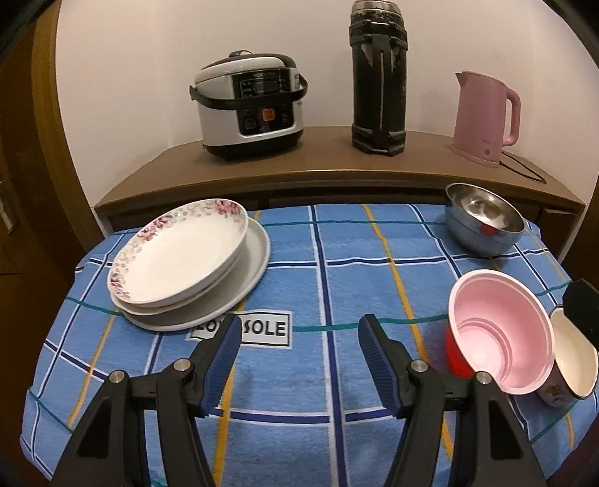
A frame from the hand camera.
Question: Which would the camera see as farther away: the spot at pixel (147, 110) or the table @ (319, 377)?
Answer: the spot at pixel (147, 110)

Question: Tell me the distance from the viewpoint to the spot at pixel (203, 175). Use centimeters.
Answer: about 38.1 cm

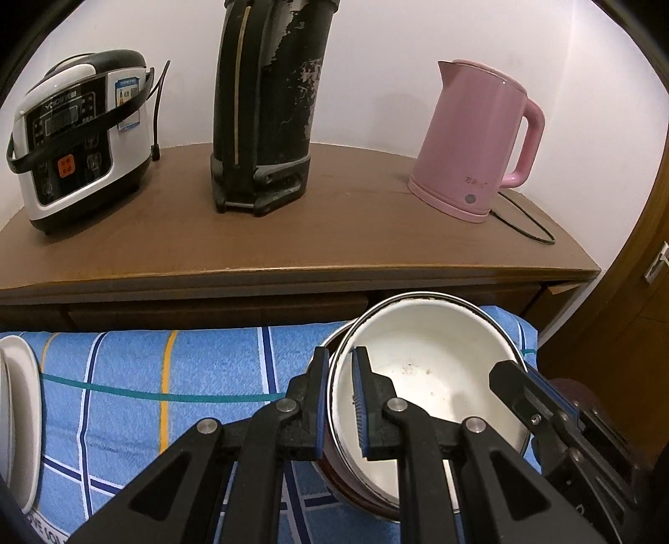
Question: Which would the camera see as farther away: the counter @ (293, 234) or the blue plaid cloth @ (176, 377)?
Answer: the counter

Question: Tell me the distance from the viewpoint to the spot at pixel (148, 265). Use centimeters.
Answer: about 16.7 cm

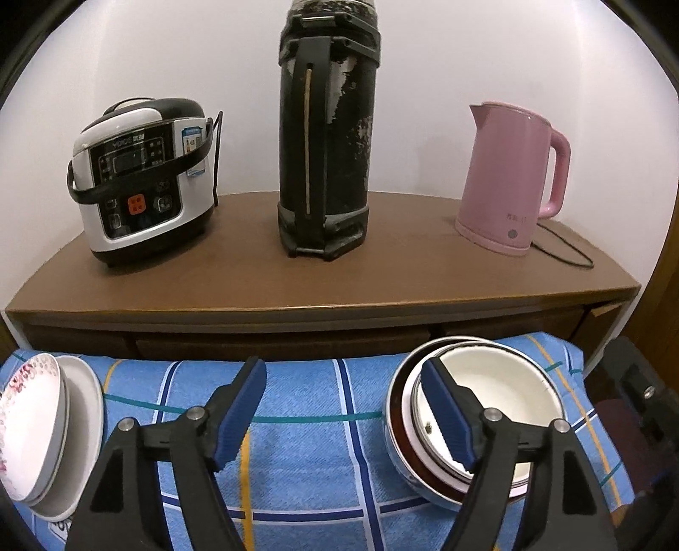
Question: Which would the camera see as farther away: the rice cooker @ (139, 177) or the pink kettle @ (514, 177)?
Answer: the pink kettle

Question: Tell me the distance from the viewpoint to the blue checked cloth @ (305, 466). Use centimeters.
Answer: about 15.0 cm

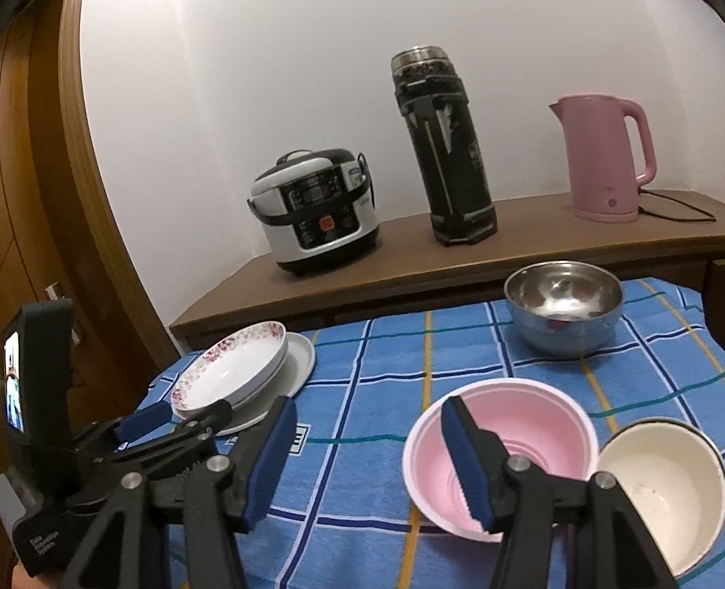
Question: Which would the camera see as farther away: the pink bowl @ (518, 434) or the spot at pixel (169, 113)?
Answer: the spot at pixel (169, 113)

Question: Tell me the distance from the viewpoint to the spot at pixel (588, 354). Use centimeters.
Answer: about 24.5 cm

